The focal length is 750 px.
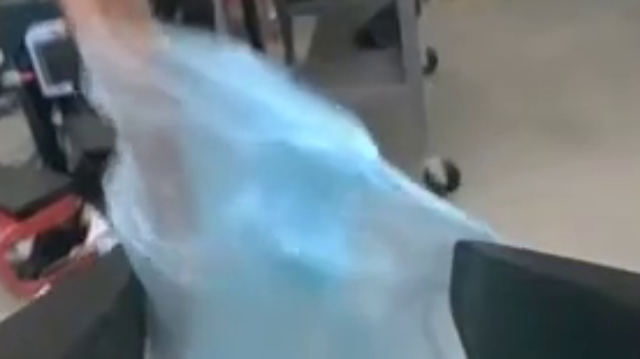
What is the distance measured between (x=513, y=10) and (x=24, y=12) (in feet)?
8.107

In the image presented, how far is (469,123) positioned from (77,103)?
4.739ft

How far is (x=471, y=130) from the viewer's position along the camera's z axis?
284.4 cm

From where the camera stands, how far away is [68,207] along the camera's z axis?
2.338m

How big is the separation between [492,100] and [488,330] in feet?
9.907

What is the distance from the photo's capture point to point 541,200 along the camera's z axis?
2.383 metres

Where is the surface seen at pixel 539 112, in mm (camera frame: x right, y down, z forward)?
(800, -254, 2891)

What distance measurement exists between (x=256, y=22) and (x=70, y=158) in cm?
100.9

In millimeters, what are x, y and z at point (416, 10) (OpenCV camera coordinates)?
(286, -519, 2320)

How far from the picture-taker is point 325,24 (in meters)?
3.130

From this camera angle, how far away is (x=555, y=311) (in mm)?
85

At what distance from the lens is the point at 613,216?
2.260 metres

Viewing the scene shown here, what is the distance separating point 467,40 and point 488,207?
1.472m

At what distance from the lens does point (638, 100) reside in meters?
2.857

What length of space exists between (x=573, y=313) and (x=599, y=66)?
330.7 cm

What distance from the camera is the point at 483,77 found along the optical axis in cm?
324.2

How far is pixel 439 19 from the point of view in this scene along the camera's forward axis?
3.964m

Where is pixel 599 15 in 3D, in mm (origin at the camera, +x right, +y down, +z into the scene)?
(1290, -775, 3645)
